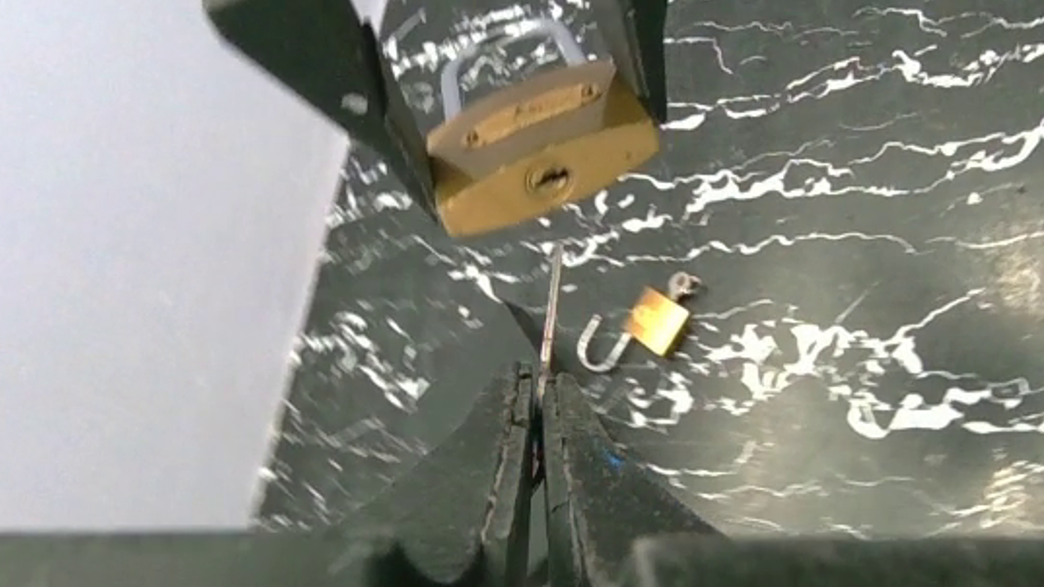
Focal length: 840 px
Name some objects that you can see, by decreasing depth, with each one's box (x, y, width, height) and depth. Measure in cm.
1. small open padlock: [577, 272, 125, 101], 50.2 cm
2. small open padlock: [428, 19, 229, 218], 20.1 cm

